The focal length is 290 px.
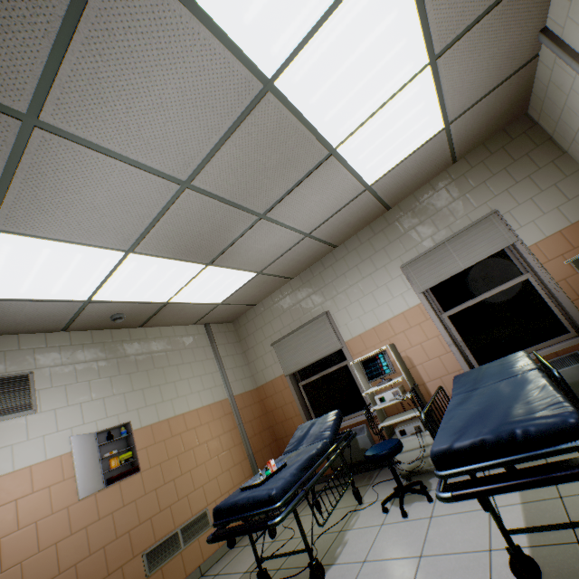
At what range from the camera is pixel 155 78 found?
1.66 meters

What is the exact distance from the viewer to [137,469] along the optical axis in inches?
134

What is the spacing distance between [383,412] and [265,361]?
2.42m

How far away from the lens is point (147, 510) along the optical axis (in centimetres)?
340

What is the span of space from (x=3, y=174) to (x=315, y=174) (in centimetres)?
240

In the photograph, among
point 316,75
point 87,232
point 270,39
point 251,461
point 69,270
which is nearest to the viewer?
point 270,39

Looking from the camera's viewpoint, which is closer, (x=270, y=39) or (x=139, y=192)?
(x=270, y=39)

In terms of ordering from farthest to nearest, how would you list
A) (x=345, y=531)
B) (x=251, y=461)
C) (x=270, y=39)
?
(x=251, y=461) → (x=345, y=531) → (x=270, y=39)

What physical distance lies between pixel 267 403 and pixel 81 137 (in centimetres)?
496

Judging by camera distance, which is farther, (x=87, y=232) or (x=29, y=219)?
(x=87, y=232)

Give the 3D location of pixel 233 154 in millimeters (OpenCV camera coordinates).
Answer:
(-451, -1097, 2348)

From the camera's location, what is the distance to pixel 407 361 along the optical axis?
418cm

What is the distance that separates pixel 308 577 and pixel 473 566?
142cm

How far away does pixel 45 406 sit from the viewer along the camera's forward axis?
10.5 ft

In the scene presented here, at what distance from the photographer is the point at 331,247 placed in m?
4.79

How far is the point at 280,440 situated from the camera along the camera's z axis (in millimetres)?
5324

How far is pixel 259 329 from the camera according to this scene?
5762mm

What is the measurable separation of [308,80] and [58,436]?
422 cm

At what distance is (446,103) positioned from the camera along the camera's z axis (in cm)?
284

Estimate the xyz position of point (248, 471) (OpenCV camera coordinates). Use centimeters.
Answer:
(-66, 293, 465)

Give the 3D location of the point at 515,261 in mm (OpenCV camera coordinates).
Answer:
(2871, -362, 3682)

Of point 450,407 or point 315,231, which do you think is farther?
point 315,231

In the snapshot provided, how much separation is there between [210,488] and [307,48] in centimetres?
503
